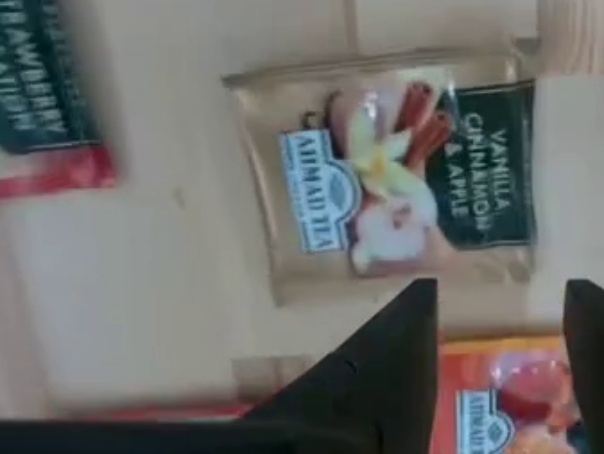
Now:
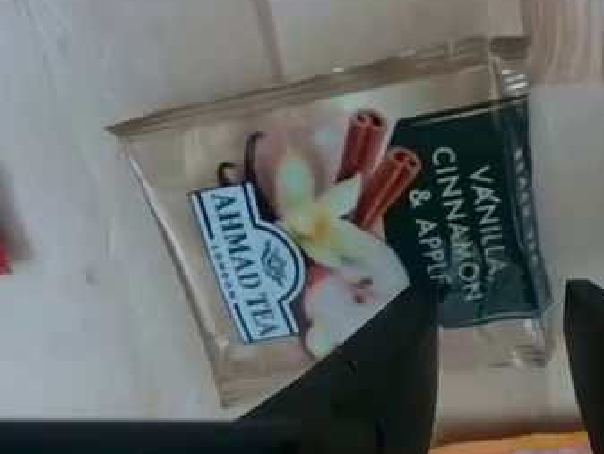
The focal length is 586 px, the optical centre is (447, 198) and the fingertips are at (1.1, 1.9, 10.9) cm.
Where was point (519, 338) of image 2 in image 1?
[512, 260]
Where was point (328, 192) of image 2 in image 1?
[386, 140]
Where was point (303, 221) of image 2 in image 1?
[364, 161]
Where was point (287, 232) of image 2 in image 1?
[351, 168]
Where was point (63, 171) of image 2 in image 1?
[171, 109]
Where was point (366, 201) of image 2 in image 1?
[413, 149]
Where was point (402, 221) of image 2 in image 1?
[438, 166]
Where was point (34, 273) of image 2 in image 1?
[130, 189]
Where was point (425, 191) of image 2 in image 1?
[457, 144]
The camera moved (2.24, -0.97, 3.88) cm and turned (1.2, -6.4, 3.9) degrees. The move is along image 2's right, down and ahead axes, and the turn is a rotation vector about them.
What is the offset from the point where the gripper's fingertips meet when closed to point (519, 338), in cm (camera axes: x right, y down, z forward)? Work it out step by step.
Match in image 1: (512, 260)
Lens distortion: small
With the camera's turn undone = (512, 260) rotated by (-1.2, 6.4, -3.9) degrees = (584, 267)
Parallax in y = 267 − 338 = -71 px
Pixels from centre = 267 − 198 = 69 px
Depth = (focal length × move down − pixels from centre × move ahead) ÷ parallax = (586 × (-0.97) − 69 × 3.88) ÷ (-71) = (-568.42 − 267.72) ÷ (-71) = -836.14 ÷ (-71) = 11.8 cm
Right of the camera = (x − centre x) × depth ÷ focal length = (519 − 447) × 11.8 ÷ 586 = 1.4 cm
Down from the camera = (y − centre y) × depth ÷ focal length = (338 − 198) × 11.8 ÷ 586 = 2.8 cm
From the fingertips = (right, down, depth) − fingertips = (1.4, 2.8, 11.8) − (1.1, 1.9, 10.9) = (0.3, 0.9, 0.9) cm
Would the fingertips close on that exact spot? maybe
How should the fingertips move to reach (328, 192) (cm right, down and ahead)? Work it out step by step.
Match in image 1: (386, 140)
Lens distortion: small
With the camera's turn undone = (386, 140) rotated by (-1.2, 6.4, -3.9) degrees = (448, 155)
Parallax in x = 448 − 328 = 120 px
Pixels from centre = 448 − 447 = 1 px
Depth = (focal length × move right − pixels from centre × move ahead) ÷ parallax = (586 × 2.24 − 1 × 3.88) ÷ 120 = (1312.64 − 3.88) ÷ 120 = 1308.76 ÷ 120 = 10.9 cm
Right of the camera = (x − centre x) × depth ÷ focal length = (328 − 447) × 10.9 ÷ 586 = -2.2 cm
Down from the camera = (y − centre y) × depth ÷ focal length = (192 − 198) × 10.9 ÷ 586 = -0.1 cm
From the fingertips = (right, down, depth) − fingertips = (-2.2, -0.1, 10.9) − (1.1, 1.9, 10.9) = (-3.3, -2.0, 0.0) cm
Would the fingertips close on that exact spot? no
